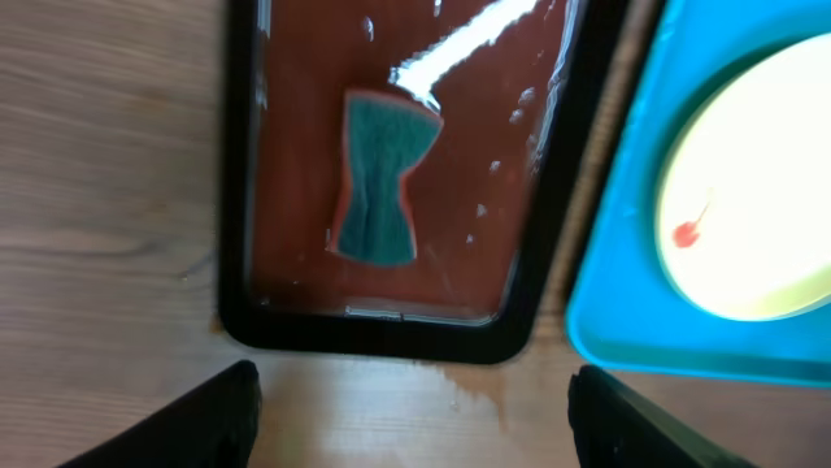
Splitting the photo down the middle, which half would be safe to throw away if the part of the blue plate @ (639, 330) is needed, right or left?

left

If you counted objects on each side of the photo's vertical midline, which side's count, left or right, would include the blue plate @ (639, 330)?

right

